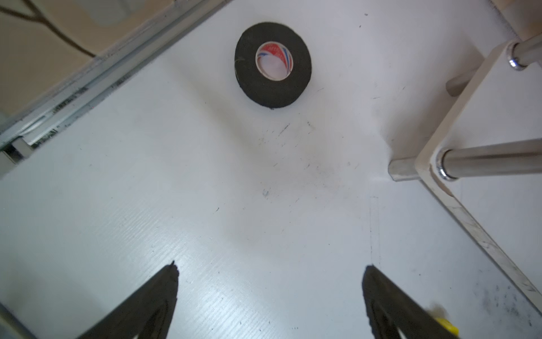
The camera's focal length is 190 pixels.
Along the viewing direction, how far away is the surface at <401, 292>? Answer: 0.07 meters
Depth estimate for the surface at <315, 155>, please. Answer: 0.23 meters
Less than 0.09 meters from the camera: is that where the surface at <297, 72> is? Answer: no
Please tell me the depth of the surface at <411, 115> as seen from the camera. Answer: 0.26 meters
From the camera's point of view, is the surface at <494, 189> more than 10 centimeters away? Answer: yes
